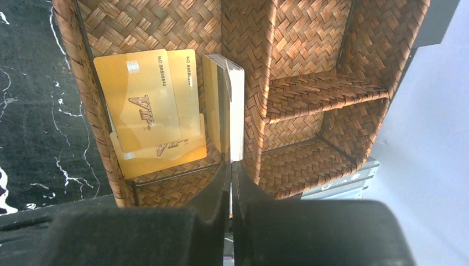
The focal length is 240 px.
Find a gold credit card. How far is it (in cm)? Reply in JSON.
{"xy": [134, 74], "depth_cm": 18.8}
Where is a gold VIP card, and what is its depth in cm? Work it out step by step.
Pixel: (183, 66)
Edges: (180, 50), (194, 136)
Span in the image = √((194 − 180)² + (136 − 50)²) = 87 px
Physical span ≈ 8.1 cm
Distance from the camera = focal length × physical span / span in the image = 240 × 8.1 / 87 = 22.3 cm
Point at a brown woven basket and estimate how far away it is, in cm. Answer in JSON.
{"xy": [319, 50], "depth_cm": 26.8}
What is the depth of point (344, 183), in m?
0.444
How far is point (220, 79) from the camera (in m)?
0.181
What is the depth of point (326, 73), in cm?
28.2
